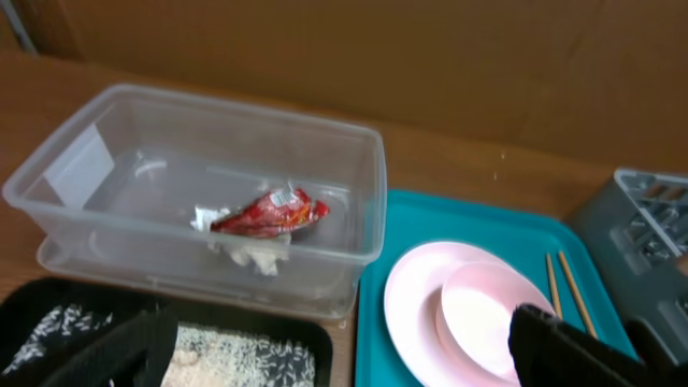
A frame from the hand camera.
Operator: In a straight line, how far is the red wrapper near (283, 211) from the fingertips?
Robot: 11.9 inches
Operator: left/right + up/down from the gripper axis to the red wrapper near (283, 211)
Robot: 2.7 inches to the left and 4.6 inches down
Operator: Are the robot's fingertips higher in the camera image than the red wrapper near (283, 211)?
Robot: no
